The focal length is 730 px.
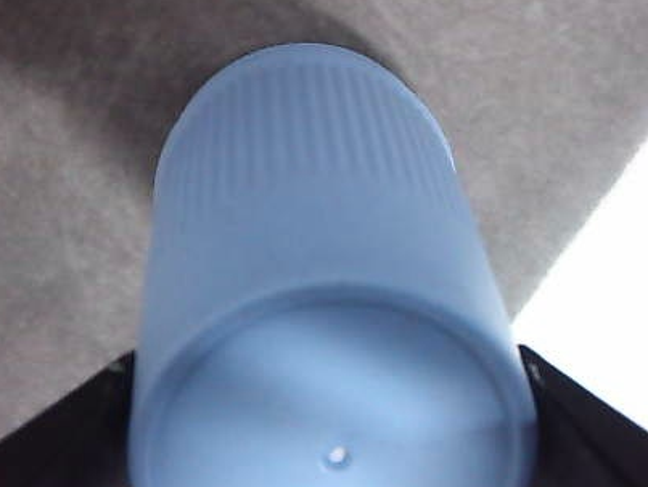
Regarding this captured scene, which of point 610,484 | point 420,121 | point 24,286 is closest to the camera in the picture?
point 610,484

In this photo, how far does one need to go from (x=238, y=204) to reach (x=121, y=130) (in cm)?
11.1

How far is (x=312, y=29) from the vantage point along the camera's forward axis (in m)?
0.204

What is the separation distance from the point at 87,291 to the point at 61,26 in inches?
3.18

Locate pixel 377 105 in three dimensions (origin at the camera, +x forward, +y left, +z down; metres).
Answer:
(0.158, -0.012, -0.030)

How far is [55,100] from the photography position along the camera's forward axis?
0.207 m

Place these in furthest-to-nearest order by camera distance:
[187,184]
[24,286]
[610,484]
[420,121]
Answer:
[24,286] → [420,121] → [187,184] → [610,484]

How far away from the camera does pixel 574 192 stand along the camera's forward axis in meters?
0.229

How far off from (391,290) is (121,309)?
157mm

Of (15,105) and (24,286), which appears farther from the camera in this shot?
(24,286)

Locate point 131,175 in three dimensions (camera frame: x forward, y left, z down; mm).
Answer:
(217, 57, -20)

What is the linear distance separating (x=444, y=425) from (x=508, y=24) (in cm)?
14.3

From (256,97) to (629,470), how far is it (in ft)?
0.339

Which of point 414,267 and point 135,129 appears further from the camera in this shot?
point 135,129

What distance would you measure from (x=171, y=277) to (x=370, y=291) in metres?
0.034

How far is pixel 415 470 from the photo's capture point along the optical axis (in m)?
0.104

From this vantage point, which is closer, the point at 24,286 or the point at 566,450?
the point at 566,450

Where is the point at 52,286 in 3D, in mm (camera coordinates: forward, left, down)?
(228, 84, 13)

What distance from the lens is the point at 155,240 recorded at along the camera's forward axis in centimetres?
13.7

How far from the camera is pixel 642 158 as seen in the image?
22.6 cm

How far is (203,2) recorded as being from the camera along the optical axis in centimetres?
19.9

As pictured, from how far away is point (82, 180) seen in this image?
0.708 feet

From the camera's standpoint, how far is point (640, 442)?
0.091 metres
